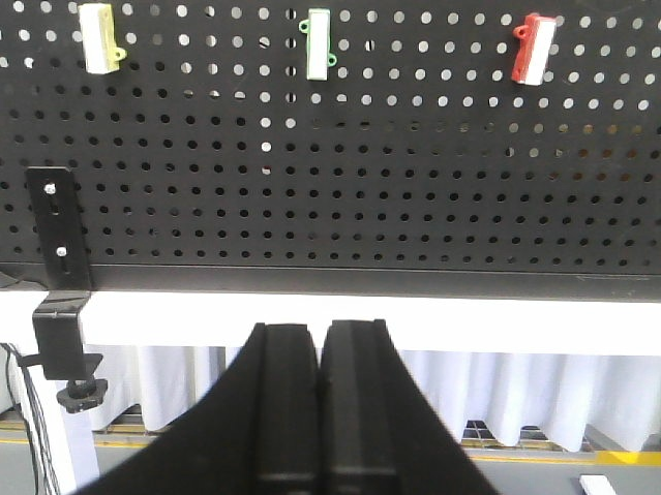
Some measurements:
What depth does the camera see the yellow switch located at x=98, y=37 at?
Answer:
Roughly 281 mm.
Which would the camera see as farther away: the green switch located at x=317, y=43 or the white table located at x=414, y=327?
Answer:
The white table.
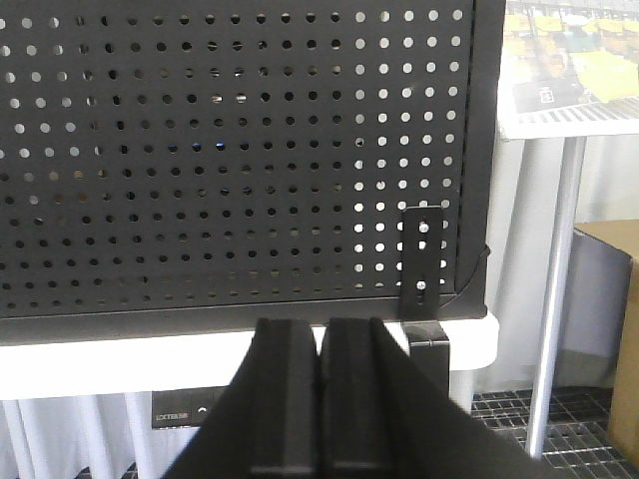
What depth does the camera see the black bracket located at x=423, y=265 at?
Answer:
Roughly 371 mm.
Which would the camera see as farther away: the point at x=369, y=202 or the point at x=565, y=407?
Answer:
The point at x=565, y=407.
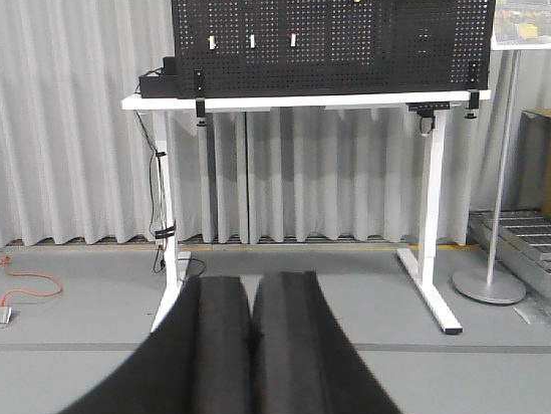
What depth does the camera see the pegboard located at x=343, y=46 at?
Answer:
Roughly 1533 mm.
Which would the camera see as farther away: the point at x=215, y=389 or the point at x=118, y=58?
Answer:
The point at x=118, y=58.
